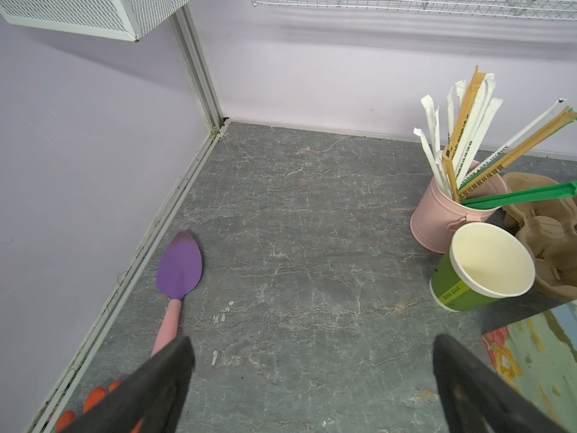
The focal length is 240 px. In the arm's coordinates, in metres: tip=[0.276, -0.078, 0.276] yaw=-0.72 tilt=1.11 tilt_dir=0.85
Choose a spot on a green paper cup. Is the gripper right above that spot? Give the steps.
Green paper cup: at (484, 271)
Where the gripper would land: (305, 393)
Offset right in the image ≈ 0.249 m
Offset up in the image ≈ 0.124 m
Image right, in the arm's axes = (cos(yaw), sin(yaw)) = (cos(-0.72), sin(-0.72)) = (0.752, -0.659)
Image up, in the arm's axes = (-sin(yaw), cos(yaw)) = (0.659, 0.752)
Move = offset right · image right + offset up · image up = 0.249 · (0.752, -0.659) + 0.124 · (0.659, 0.752) = (0.269, -0.071) m
Target = tip + move = (0.276, -0.078) + (0.269, -0.071) = (0.545, -0.149) m
Length of the move = √(0.269² + (-0.071)²) = 0.278 m
Lined up (within 0.02 m)? 0.278 ≥ 0.02, so no
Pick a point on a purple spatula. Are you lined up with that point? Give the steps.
Purple spatula: at (179, 272)
Where the gripper would land: (305, 393)
Offset right in the image ≈ -0.203 m
Offset up in the image ≈ 0.153 m
Image right, in the arm's axes = (cos(yaw), sin(yaw)) = (cos(-0.72), sin(-0.72)) = (0.752, -0.659)
Image up, in the arm's axes = (-sin(yaw), cos(yaw)) = (0.659, 0.752)
Move = offset right · image right + offset up · image up = -0.203 · (0.752, -0.659) + 0.153 · (0.659, 0.752) = (-0.052, 0.249) m
Target = tip + move = (0.276, -0.078) + (-0.052, 0.249) = (0.224, 0.171) m
Length of the move = √((-0.052)² + 0.249²) = 0.254 m
Lined up (within 0.02 m)? 0.254 ≥ 0.02, so no
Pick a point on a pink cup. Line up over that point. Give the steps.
Pink cup: at (441, 215)
Where the gripper would land: (305, 393)
Offset right in the image ≈ 0.198 m
Offset up in the image ≈ 0.191 m
Image right, in the arm's axes = (cos(yaw), sin(yaw)) = (cos(-0.72), sin(-0.72)) = (0.752, -0.659)
Image up, in the arm's axes = (-sin(yaw), cos(yaw)) = (0.659, 0.752)
Move = offset right · image right + offset up · image up = 0.198 · (0.752, -0.659) + 0.191 · (0.659, 0.752) = (0.275, 0.013) m
Target = tip + move = (0.276, -0.078) + (0.275, 0.013) = (0.551, -0.065) m
Length of the move = √(0.275² + 0.013²) = 0.275 m
Lined up already (within 0.02 m)? 0.275 ≥ 0.02, so no
